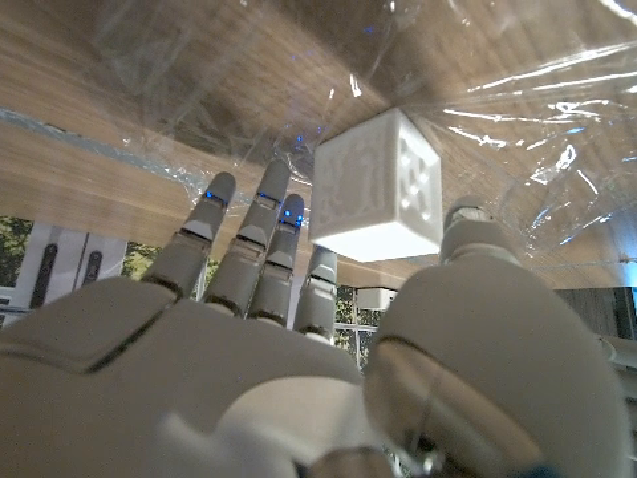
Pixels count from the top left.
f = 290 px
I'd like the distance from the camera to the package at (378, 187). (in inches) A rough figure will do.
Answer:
5
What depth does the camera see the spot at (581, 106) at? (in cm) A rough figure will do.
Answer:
13
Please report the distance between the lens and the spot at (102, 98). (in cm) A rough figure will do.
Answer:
14
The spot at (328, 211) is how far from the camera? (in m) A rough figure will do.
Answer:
0.15
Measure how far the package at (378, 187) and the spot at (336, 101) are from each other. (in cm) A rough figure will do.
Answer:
4
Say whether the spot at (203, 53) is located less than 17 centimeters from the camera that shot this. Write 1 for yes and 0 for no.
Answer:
1
